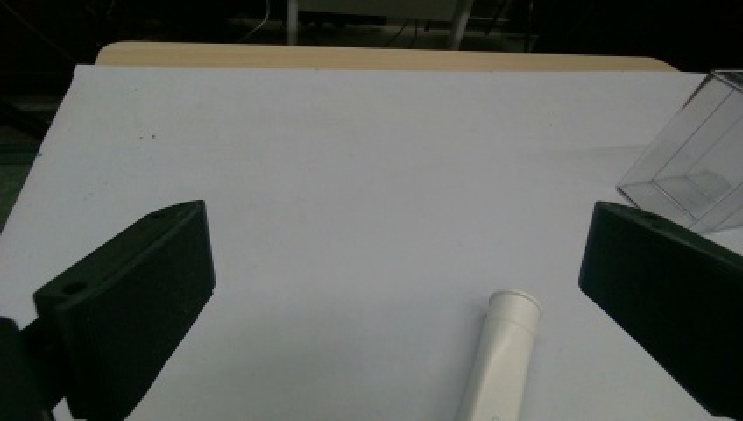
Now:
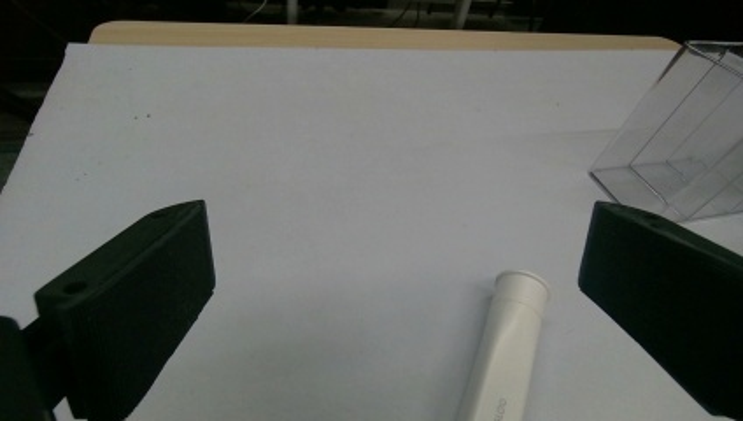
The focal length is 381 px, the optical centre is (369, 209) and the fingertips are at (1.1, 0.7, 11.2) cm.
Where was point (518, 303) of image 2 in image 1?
[511, 322]
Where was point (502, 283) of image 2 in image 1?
[495, 302]
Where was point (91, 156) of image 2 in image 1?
[98, 176]
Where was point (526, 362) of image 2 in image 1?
[518, 380]
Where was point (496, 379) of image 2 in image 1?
[489, 398]
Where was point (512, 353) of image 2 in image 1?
[505, 372]
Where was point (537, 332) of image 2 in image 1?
[529, 350]
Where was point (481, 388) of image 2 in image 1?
[474, 406]
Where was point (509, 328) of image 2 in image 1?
[501, 347]
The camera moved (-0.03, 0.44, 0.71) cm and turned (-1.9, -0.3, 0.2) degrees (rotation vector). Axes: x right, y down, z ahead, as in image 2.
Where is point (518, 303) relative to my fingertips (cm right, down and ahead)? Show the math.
Same point in image 1: (511, 322)
Lens distortion: small
Without the rotation = (511, 322) rotated by (1.9, 0.3, -0.2) degrees = (512, 308)
Disparity in x = 512 − 518 = -6 px, too small to triangulate
Depth ≈ 17.3 cm
Right of the camera = (x − centre x) × depth / focal length = (518 − 369) × 17.3 / 381 = 6.8 cm
Down from the camera = (y − centre y) × depth / focal length = (303 − 209) × 17.3 / 381 = 4.3 cm
From the fingertips = (right, down, depth) − fingertips = (6.8, 4.3, 17.3) − (1.1, 0.7, 11.2) = (5.7, 3.6, 6.1) cm
Is that point where the fingertips would close? no
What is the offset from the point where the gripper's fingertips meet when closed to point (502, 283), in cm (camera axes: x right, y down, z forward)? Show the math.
Same point in image 1: (495, 302)
Lens distortion: small
Without the rotation = (495, 302) rotated by (1.9, 0.3, -0.2) degrees = (497, 288)
Disparity in x = 497 − 502 = -5 px, too small to triangulate
Depth ≈ 18.6 cm
Right of the camera = (x − centre x) × depth / focal length = (502 − 369) × 18.6 / 381 = 6.5 cm
Down from the camera = (y − centre y) × depth / focal length = (283 − 209) × 18.6 / 381 = 3.6 cm
From the fingertips = (right, down, depth) − fingertips = (6.5, 3.6, 18.6) − (1.1, 0.7, 11.2) = (5.4, 2.9, 7.4) cm
Is that point where the fingertips would close? no
